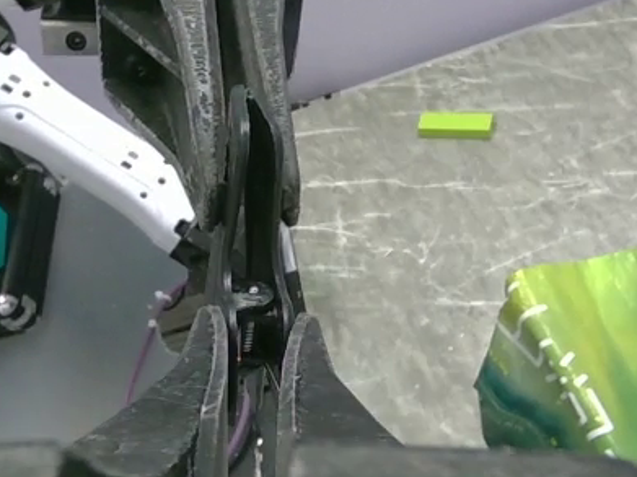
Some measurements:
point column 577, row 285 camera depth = 36 cm
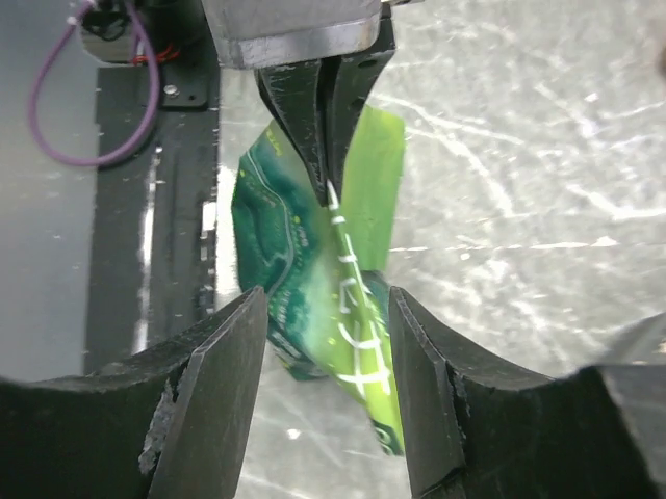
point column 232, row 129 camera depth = 44 cm
